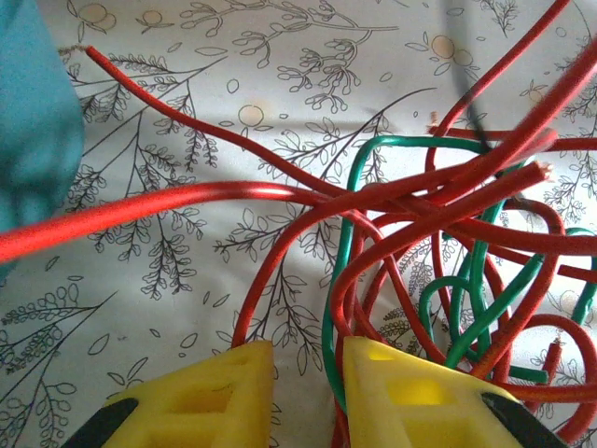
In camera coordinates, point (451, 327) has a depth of 11.3 centimetres.
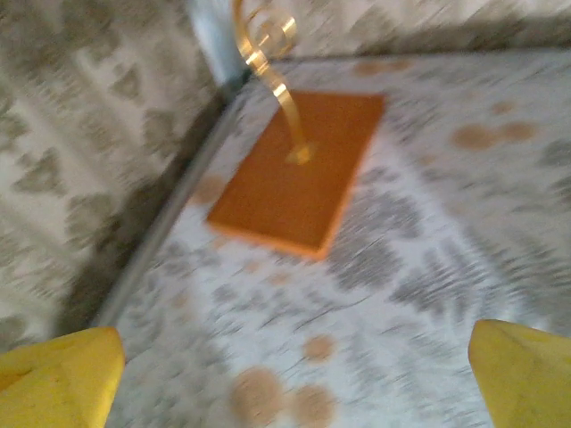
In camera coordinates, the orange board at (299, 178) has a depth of 33.5 centimetres.
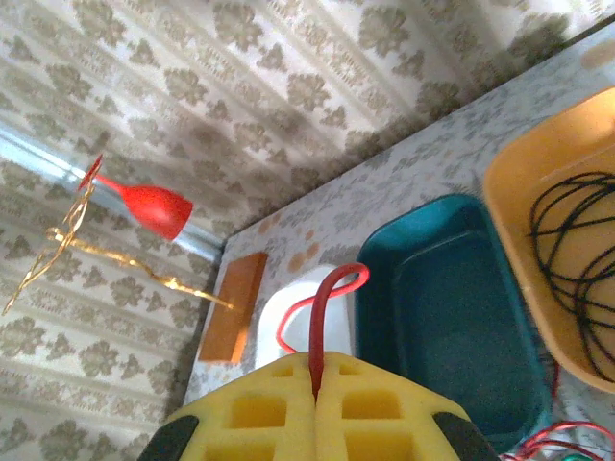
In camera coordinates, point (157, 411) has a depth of 74.8 centimetres.
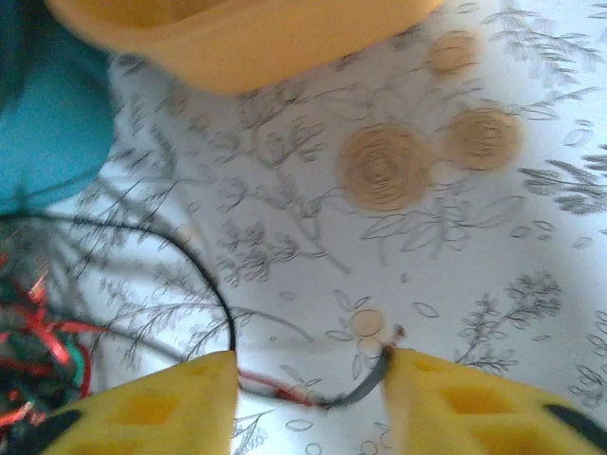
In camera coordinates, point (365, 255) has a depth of 15.5 centimetres.
